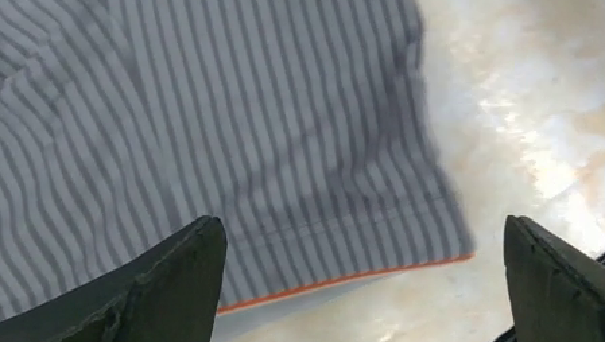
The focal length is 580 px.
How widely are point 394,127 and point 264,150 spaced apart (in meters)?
0.053

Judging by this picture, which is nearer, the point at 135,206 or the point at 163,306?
the point at 163,306

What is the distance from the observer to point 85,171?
23.8 cm

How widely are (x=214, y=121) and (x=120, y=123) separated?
0.037m

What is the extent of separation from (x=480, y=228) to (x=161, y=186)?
12.9 centimetres

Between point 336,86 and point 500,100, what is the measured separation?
67 millimetres

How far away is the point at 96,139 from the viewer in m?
0.237

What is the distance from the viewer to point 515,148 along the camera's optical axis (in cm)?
23.1

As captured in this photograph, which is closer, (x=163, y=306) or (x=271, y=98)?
(x=163, y=306)

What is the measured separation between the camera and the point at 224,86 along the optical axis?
235mm

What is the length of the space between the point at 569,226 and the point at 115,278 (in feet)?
0.620

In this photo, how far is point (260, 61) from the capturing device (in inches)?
9.22

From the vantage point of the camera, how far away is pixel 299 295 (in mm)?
236

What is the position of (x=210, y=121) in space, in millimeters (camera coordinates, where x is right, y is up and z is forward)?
(-36, 20, 235)

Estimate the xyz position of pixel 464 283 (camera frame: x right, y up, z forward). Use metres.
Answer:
(0.066, -0.046, 0.233)

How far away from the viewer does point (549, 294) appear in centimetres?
11.0

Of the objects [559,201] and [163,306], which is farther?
[559,201]

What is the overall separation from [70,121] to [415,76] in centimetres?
13.8

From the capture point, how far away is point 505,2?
0.753ft

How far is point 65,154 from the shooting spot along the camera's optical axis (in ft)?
0.781

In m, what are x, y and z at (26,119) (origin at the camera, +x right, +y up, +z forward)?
(-0.107, 0.020, 0.238)
